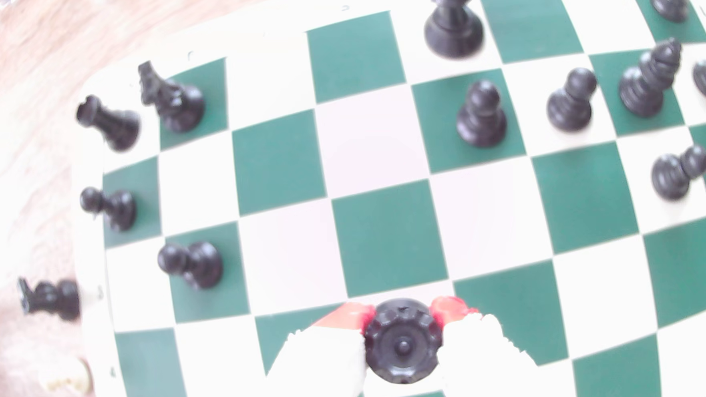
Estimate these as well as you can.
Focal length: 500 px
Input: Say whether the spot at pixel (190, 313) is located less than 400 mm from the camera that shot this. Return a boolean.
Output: True
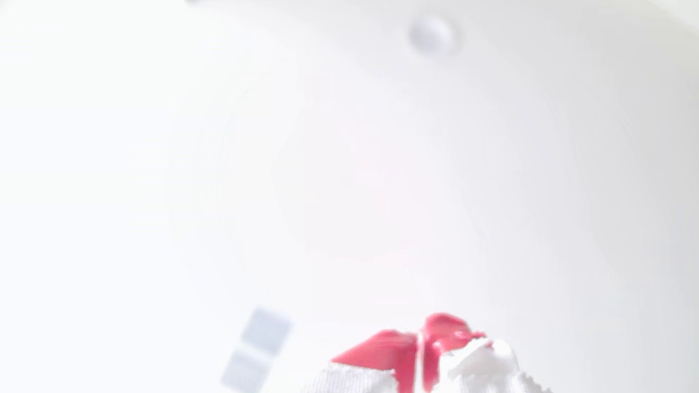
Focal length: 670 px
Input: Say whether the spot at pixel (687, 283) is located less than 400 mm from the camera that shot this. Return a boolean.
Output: True
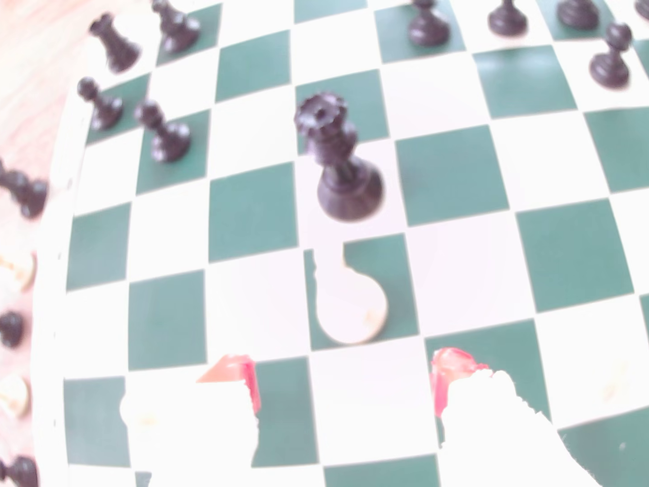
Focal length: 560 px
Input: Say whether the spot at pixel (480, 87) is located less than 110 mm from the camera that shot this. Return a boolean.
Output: False
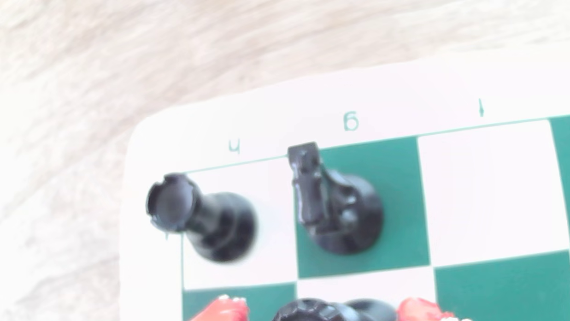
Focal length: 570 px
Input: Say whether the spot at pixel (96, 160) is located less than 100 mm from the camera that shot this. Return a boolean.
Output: False
